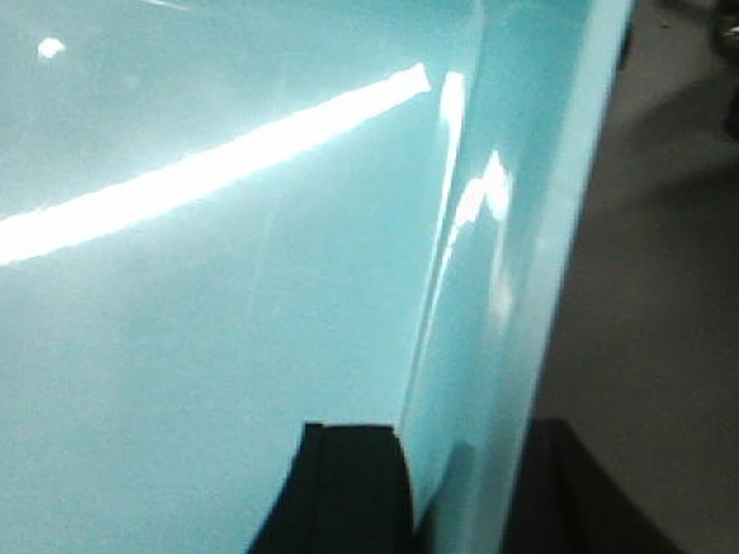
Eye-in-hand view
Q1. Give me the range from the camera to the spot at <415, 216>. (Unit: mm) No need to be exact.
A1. about 213 millimetres

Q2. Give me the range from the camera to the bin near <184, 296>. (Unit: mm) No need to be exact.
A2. about 206 millimetres

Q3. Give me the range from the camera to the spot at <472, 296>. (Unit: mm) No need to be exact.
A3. about 150 millimetres

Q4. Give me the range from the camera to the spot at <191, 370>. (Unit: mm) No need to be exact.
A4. about 203 millimetres

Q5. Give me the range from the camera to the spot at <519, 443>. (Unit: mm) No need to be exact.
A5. about 95 millimetres

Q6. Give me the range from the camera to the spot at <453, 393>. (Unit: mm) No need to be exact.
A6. about 134 millimetres

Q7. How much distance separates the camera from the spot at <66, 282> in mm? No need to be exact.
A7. about 204 millimetres

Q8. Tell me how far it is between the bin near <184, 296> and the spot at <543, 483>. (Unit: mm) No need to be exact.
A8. about 130 millimetres

